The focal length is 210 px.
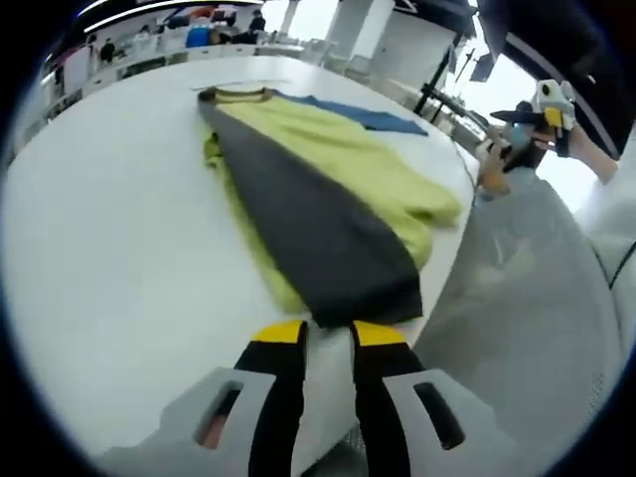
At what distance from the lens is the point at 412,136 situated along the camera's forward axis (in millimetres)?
450

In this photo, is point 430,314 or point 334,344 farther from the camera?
point 430,314

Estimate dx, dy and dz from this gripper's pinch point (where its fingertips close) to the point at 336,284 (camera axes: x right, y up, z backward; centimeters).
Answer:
(0.9, 1.9, -0.5)

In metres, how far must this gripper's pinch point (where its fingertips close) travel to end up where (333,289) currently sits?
0.02

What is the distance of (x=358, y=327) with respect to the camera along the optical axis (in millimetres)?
100

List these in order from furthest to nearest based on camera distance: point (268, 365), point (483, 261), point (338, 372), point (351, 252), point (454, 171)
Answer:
1. point (454, 171)
2. point (483, 261)
3. point (351, 252)
4. point (338, 372)
5. point (268, 365)

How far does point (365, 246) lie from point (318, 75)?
2.680 feet

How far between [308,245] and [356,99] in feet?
1.81

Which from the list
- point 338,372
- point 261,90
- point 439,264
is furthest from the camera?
point 261,90

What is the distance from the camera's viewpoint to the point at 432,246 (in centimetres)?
20.9

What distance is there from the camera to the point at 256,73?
0.50 metres

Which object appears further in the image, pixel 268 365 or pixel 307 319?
pixel 307 319

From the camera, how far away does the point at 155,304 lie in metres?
0.10

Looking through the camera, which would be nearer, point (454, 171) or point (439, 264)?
point (439, 264)

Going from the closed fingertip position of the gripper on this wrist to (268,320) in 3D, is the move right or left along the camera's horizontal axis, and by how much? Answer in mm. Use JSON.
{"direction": "left", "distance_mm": 33}

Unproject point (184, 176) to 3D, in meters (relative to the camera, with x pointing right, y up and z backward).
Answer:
(-0.140, 0.056, -0.168)

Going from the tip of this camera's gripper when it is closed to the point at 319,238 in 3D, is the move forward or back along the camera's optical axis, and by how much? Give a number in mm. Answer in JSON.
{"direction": "forward", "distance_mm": 24}

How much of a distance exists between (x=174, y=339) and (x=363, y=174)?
0.807ft

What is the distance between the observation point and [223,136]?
182 millimetres

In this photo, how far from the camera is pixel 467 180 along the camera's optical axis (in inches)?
15.92

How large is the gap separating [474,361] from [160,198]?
0.33 m

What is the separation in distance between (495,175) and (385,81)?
452.9 centimetres

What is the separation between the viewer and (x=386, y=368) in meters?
0.06

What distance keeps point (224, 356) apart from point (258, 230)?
8.8 cm

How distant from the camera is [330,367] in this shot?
112 millimetres

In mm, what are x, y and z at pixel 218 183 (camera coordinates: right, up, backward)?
(-101, 47, -175)

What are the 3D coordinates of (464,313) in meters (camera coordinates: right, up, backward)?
(0.148, -0.085, -0.179)
